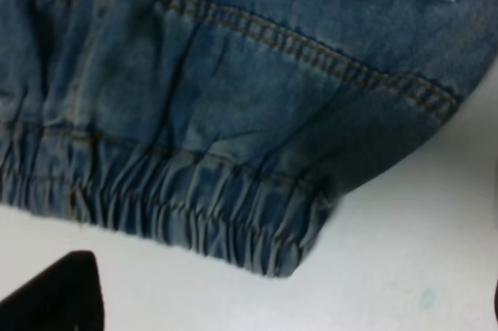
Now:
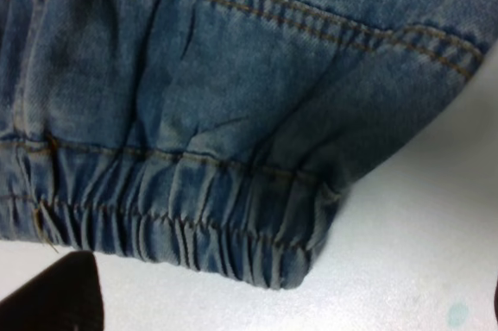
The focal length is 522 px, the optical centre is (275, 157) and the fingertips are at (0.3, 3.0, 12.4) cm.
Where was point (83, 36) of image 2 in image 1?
[133, 48]
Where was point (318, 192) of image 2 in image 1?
[315, 199]
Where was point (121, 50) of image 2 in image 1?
[162, 63]
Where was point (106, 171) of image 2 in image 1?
[137, 163]
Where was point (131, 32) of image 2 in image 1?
[172, 49]
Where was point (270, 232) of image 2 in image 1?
[271, 228]
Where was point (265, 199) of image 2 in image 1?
[269, 200]
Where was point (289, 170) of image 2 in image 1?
[292, 178]
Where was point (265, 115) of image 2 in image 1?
[276, 130]
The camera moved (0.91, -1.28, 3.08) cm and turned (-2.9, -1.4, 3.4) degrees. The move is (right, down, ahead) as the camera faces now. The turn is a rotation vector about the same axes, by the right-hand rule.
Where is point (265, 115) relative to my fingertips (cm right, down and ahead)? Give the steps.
Same point in image 1: (276, 130)
Lens distortion: small
Corrected for the turn = (276, 130) rotated by (2.9, 1.4, -3.4) degrees = (286, 103)
Shift in x = 286 - 265 = 21 px
Pixels from centre = 286 - 275 = 11 px
Depth = (focal length · move right - pixels from centre · move ahead) / shift = (522 · 0.91 - 11 · 3.08) / 21 = (475.02 - 33.88) / 21 = 441.14 / 21 = 21.0 cm
Right of the camera = (x - centre x) · depth / focal length = (265 - 275) · 21.0 / 522 = -0.4 cm
Down from the camera = (y - centre y) · depth / focal length = (115 - 157) · 21.0 / 522 = -1.7 cm
Offset = (right, down, depth) - fingertips = (-0.4, -1.7, 21.0) - (0.3, 3.0, 12.4) = (-0.7, -4.7, 8.6) cm
Would closing now pinch that exact spot? no
